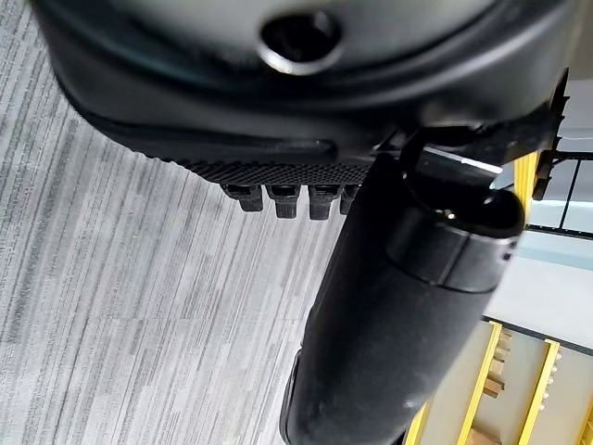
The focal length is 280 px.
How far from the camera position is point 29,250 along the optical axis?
498 mm

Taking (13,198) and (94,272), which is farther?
(94,272)

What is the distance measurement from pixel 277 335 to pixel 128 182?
79.9 centimetres

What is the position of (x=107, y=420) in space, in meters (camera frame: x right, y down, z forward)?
(-0.498, 0.452, 0.688)

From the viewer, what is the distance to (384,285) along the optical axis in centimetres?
6.1

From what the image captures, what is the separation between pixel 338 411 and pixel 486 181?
2.65 inches

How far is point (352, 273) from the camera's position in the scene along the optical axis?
0.07m

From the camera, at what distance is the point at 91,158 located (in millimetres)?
532

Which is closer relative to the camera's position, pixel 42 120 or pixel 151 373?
pixel 42 120

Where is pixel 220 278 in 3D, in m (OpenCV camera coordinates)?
(-0.267, 0.127, 0.841)

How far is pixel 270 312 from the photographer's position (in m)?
1.07

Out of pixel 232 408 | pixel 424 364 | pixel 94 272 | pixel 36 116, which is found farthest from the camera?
pixel 232 408

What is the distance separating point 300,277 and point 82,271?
742 millimetres

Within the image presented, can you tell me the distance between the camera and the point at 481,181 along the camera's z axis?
6.1cm

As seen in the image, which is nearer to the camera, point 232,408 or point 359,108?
point 359,108

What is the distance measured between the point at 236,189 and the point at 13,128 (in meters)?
0.57

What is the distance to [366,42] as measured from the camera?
4.2 cm

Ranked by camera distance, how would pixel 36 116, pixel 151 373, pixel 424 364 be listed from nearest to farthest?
1. pixel 424 364
2. pixel 36 116
3. pixel 151 373

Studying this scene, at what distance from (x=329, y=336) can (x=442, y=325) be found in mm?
27

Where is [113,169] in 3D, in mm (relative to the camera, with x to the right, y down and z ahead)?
(-395, -135, 563)

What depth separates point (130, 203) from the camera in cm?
60.3

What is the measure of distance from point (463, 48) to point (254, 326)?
106.2 centimetres

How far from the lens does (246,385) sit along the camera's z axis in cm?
106.6
